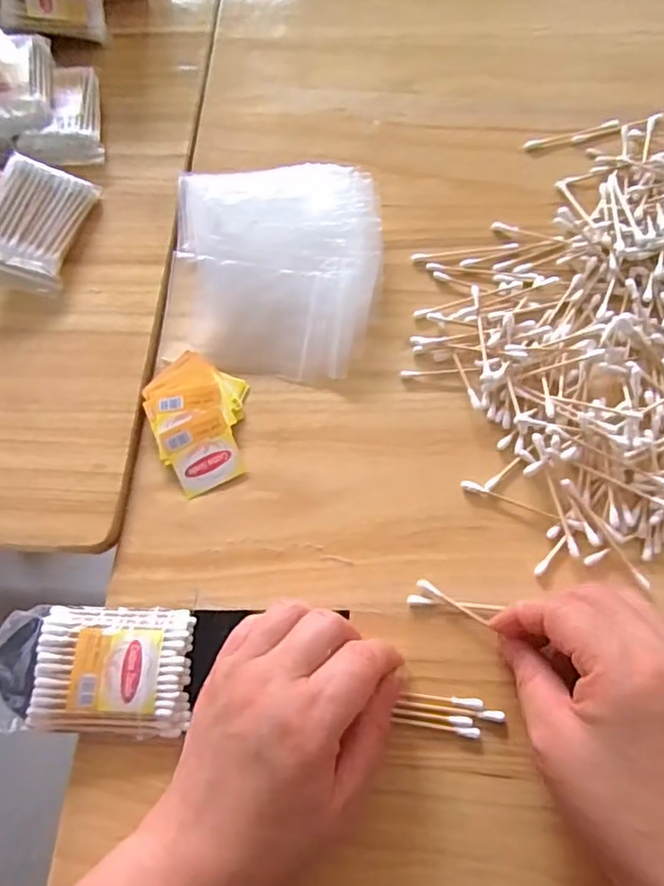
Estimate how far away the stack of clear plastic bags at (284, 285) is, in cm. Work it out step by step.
Edges: (171, 272), (380, 272)
Real size ≈ 13.7 cm
Apparent size = 380 - 171 = 209 px
Focal length ≈ 610 px
Depth = focal length * real size / apparent size = 610 * 13.7 / 209 = 40.0 cm
